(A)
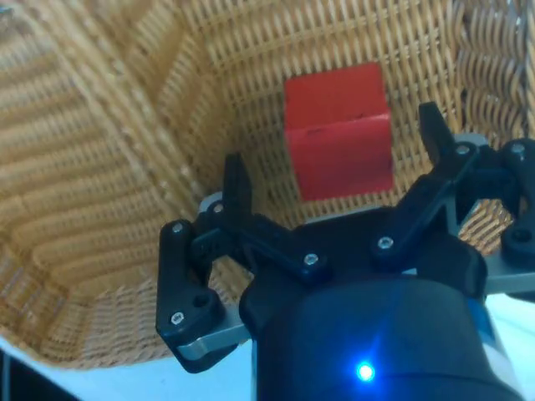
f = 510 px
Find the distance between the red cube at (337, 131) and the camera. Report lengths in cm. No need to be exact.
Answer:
24
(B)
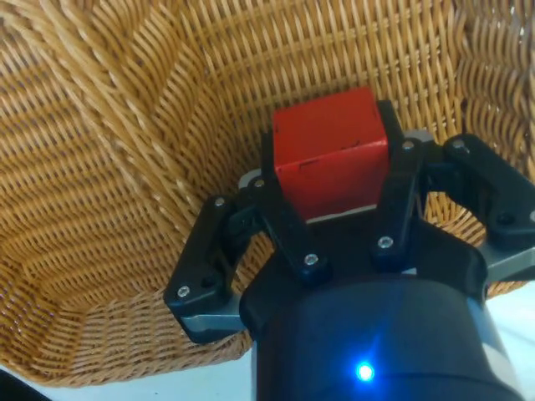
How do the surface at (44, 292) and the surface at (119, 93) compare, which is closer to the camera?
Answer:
surface at (119, 93)
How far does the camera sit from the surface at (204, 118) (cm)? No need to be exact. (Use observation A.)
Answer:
27
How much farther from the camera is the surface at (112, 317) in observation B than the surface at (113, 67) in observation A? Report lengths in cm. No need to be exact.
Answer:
20
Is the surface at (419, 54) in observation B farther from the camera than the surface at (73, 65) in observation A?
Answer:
yep
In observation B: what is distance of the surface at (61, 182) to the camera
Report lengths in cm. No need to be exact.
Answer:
33
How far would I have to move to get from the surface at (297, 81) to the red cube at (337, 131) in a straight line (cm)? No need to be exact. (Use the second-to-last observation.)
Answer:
5
